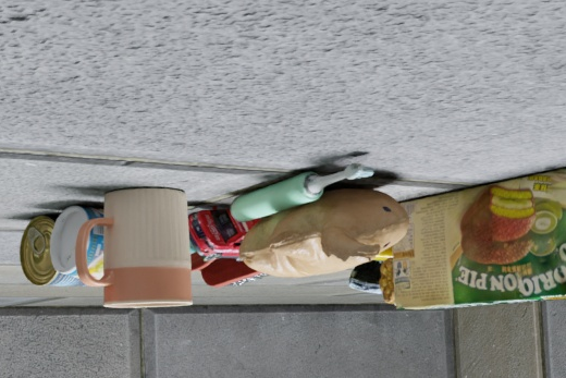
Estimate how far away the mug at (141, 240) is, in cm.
93.0
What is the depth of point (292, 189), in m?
0.86
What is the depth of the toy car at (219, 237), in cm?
105.4
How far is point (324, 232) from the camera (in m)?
0.87
